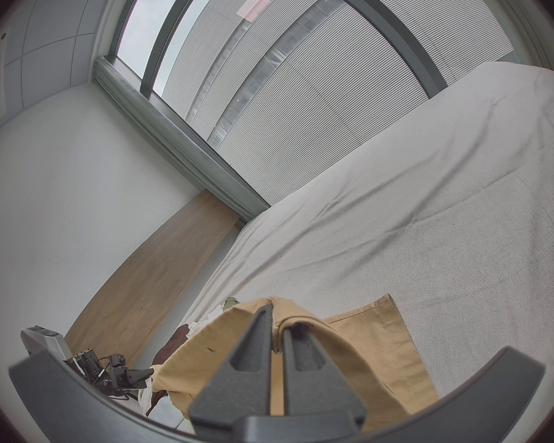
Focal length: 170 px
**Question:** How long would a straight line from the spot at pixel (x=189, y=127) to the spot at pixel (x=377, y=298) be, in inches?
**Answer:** 62.1in.

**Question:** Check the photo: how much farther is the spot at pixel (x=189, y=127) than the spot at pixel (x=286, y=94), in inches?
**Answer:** 13.4in.

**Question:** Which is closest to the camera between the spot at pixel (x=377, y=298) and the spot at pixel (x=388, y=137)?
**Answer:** The spot at pixel (x=377, y=298).

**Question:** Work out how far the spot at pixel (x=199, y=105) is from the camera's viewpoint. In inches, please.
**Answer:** 41.3in.

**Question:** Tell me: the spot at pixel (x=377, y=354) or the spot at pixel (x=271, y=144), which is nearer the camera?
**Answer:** The spot at pixel (x=377, y=354).

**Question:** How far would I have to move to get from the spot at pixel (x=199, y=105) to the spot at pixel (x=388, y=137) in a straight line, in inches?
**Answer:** 50.2in.

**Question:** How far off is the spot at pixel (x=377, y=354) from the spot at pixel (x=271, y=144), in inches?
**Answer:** 45.1in.

